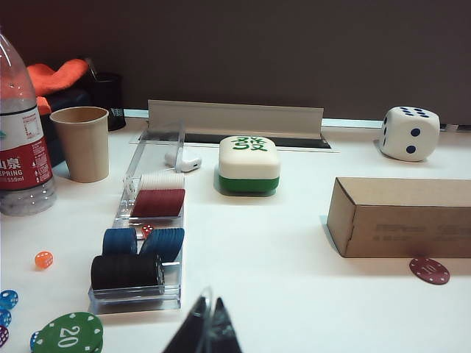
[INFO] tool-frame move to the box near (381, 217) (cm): right: 15.1 / down: 12.4 / forward: 21.9
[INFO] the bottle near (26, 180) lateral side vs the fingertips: left
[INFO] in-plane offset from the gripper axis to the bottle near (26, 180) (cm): left: 24.2 / down: 11.2
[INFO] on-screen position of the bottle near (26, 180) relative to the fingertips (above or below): above
